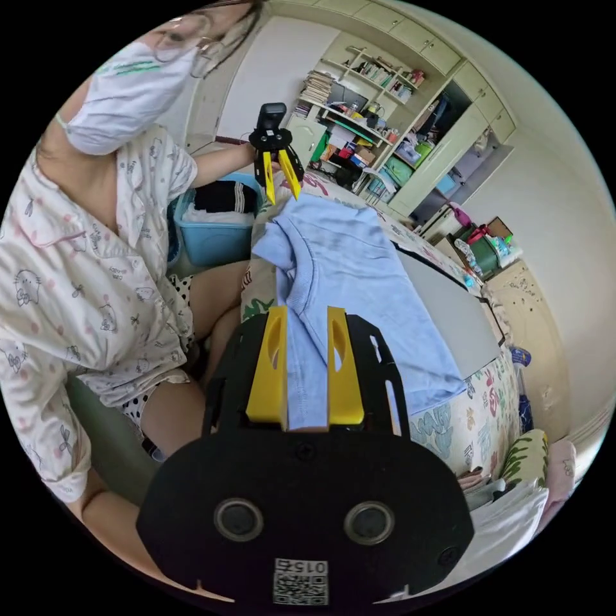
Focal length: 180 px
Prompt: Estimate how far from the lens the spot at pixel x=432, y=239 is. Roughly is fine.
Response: Looks like 75 inches.

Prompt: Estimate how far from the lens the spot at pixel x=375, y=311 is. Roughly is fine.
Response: Looks like 14 inches.

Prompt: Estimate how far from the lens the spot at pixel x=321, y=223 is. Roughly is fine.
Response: Looks like 16 inches.

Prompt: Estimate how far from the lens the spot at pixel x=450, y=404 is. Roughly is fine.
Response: Looks like 13 inches.

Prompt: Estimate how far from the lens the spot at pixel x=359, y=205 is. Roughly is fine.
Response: Looks like 26 inches.

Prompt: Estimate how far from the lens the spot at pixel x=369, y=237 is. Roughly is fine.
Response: Looks like 19 inches.

